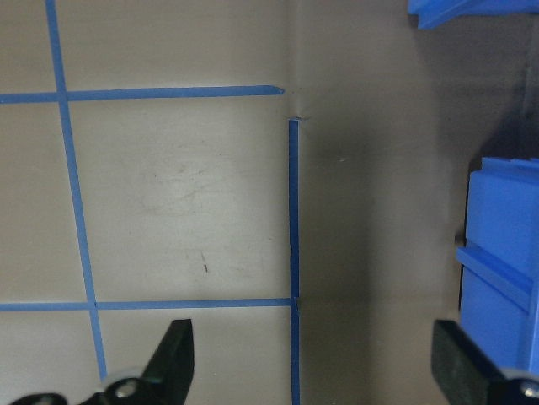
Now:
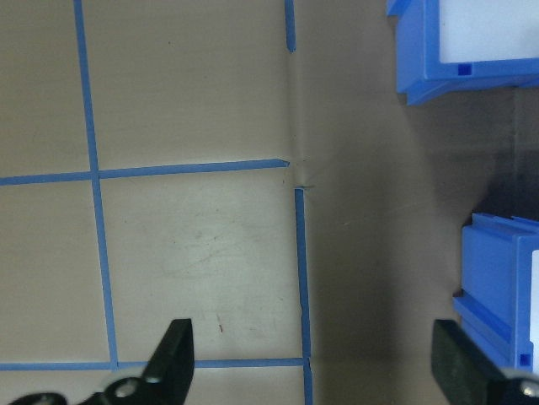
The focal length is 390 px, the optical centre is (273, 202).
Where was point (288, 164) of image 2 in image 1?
[283, 91]
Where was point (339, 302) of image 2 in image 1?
[331, 242]
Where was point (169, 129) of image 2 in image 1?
[148, 45]
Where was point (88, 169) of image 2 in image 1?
[53, 89]
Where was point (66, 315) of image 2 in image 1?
[36, 252]
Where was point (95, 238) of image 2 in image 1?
[65, 169]
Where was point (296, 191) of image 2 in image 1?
[291, 122]
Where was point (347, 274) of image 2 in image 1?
[340, 214]
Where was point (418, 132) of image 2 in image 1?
[426, 60]
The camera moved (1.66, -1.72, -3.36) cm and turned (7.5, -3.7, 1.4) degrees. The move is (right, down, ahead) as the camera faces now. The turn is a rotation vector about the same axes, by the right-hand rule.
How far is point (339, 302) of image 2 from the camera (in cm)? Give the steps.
Match in image 1: (331, 242)
Lens distortion: small
With the camera's turn undone = (331, 242) rotated by (-7.5, 3.7, -1.4) degrees = (360, 294)
Disparity in x = 360 - 339 = 21 px
Pixels from centre = 360 - 273 = 87 px
Depth = (focal length · move right - pixels from centre · move ahead) / disparity = (390 · 1.66 - 87 · (-3.36)) / 21 = (647.4 - (-292.32)) / 21 = 939.72 / 21 = 44.7 cm
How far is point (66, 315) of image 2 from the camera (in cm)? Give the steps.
Match in image 1: (36, 252)
Lens distortion: small
With the camera's turn undone = (36, 252) rotated by (-7.5, 3.7, -1.4) degrees = (66, 308)
Disparity in y = 308 - 315 = -7 px, too small to triangulate
Depth ≈ 48.3 cm
